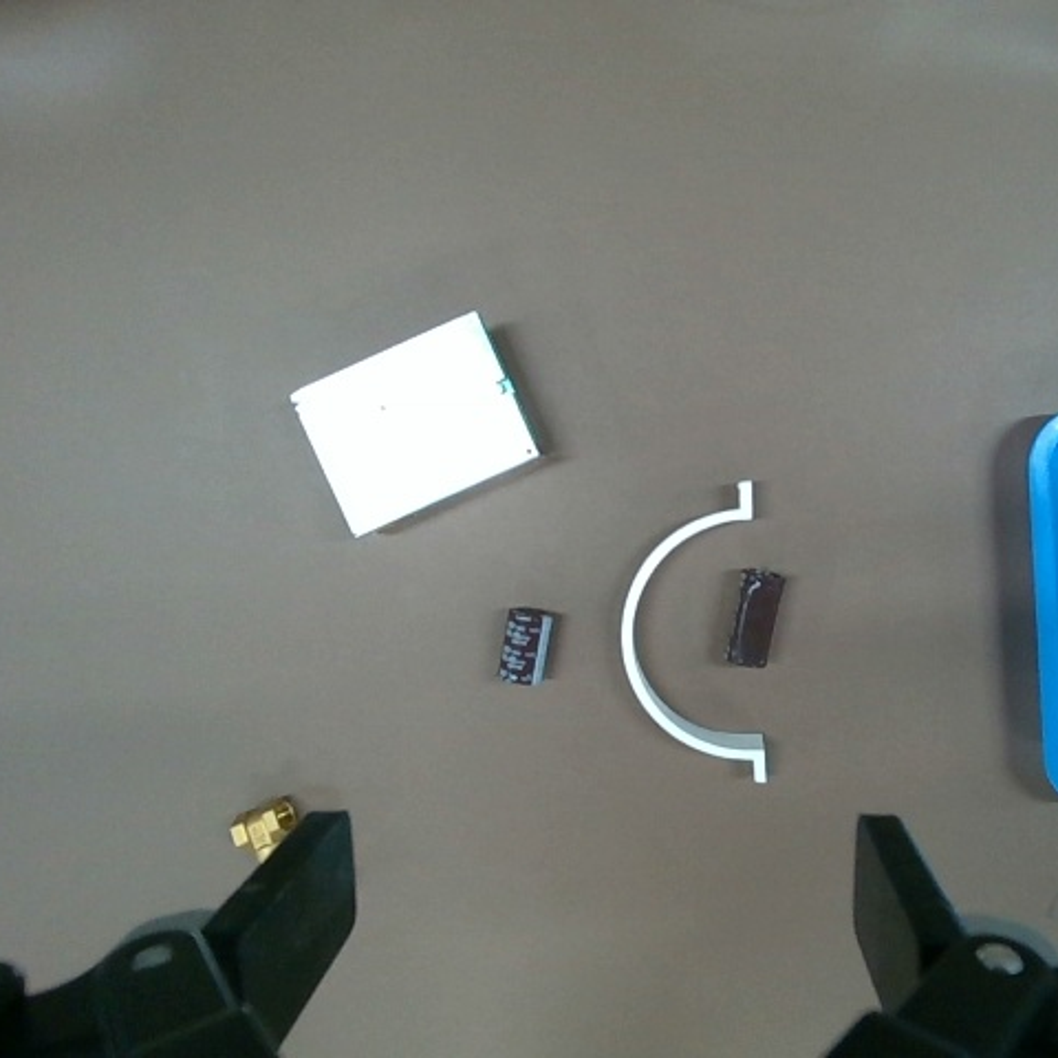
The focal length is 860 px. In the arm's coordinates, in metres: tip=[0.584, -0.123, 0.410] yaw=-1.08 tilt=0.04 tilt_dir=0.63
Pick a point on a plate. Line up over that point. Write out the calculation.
Plate: at (417, 422)
Spot straight below the gripper: (647, 601)
Error right in the picture ≈ -0.141 m
Error up in the picture ≈ 0.120 m
Picture right, in the arm's axes = (cos(yaw), sin(yaw)) = (cos(-1.08), sin(-1.08)) = (0.471, -0.882)
Picture up, in the arm's axes = (-sin(yaw), cos(yaw)) = (0.882, 0.471)
Move = error right · picture right + error up · picture up = -0.141 · (0.471, -0.882) + 0.120 · (0.882, 0.471) = (0.039, 0.181) m
Goal = tip + move = (0.584, -0.123) + (0.039, 0.181) = (0.623, 0.058) m
Distance to move = √(0.039² + 0.181²) = 0.185 m
Lined up to begin with (within 0.02 m)? 0.185 ≥ 0.02, so no
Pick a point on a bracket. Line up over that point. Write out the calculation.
Bracket: at (631, 638)
Spot straight below the gripper: (647, 601)
Error right in the picture ≈ -0.010 m
Error up in the picture ≈ -0.021 m
Picture right, in the arm's axes = (cos(yaw), sin(yaw)) = (cos(-1.08), sin(-1.08)) = (0.471, -0.882)
Picture up, in the arm's axes = (-sin(yaw), cos(yaw)) = (0.882, 0.471)
Move = error right · picture right + error up · picture up = -0.010 · (0.471, -0.882) + (-0.021) · (0.882, 0.471) = (-0.023, -0.001) m
Goal = tip + move = (0.584, -0.123) + (-0.023, -0.001) = (0.561, -0.124) m
Distance to move = √((-0.023)² + (-0.001)²) = 0.023 m
Lined up to begin with (within 0.02 m)? 0.023 ≥ 0.02, so no
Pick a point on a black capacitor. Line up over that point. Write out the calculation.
Black capacitor: at (530, 644)
Spot straight below the gripper: (647, 601)
Error right in the picture ≈ -0.076 m
Error up in the picture ≈ -0.024 m
Picture right, in the arm's axes = (cos(yaw), sin(yaw)) = (cos(-1.08), sin(-1.08)) = (0.471, -0.882)
Picture up, in the arm's axes = (-sin(yaw), cos(yaw)) = (0.882, 0.471)
Move = error right · picture right + error up · picture up = -0.076 · (0.471, -0.882) + (-0.024) · (0.882, 0.471) = (-0.057, 0.056) m
Goal = tip + move = (0.584, -0.123) + (-0.057, 0.056) = (0.527, -0.067) m
Distance to move = √((-0.057)² + 0.056²) = 0.080 m
Lined up to begin with (within 0.02 m)? 0.080 ≥ 0.02, so no
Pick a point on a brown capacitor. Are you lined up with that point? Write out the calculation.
Brown capacitor: at (752, 618)
Spot straight below the gripper: (647, 601)
Error right in the picture ≈ 0.069 m
Error up in the picture ≈ -0.009 m
Picture right, in the arm's axes = (cos(yaw), sin(yaw)) = (cos(-1.08), sin(-1.08)) = (0.471, -0.882)
Picture up, in the arm's axes = (-sin(yaw), cos(yaw)) = (0.882, 0.471)
Move = error right · picture right + error up · picture up = 0.069 · (0.471, -0.882) + (-0.009) · (0.882, 0.471) = (0.025, -0.065) m
Goal = tip + move = (0.584, -0.123) + (0.025, -0.065) = (0.609, -0.188) m
Distance to move = √(0.025² + (-0.065)²) = 0.070 m
Lined up (within 0.02 m)? 0.070 ≥ 0.02, so no
